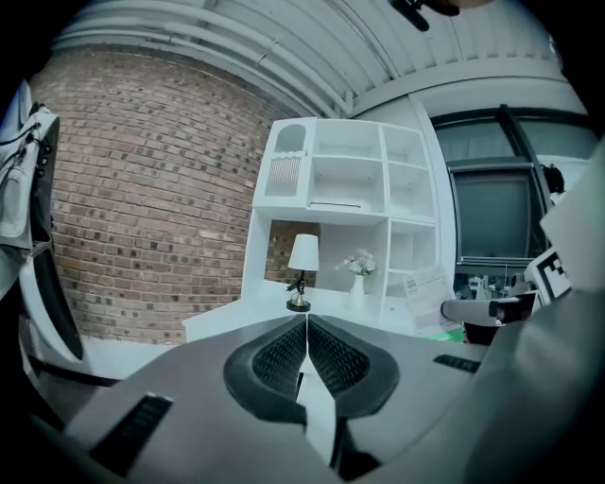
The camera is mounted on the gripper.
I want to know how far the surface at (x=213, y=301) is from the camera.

31.6 inches

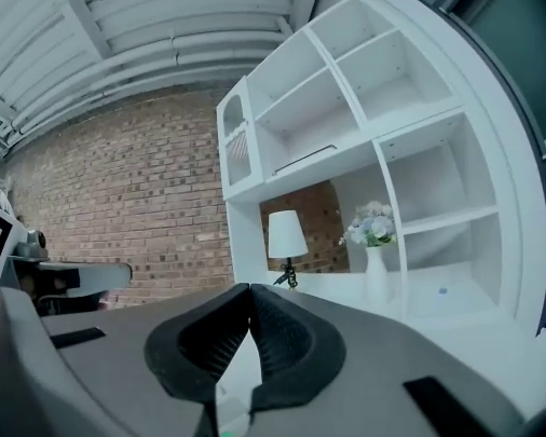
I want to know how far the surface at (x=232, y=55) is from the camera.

37.5 inches

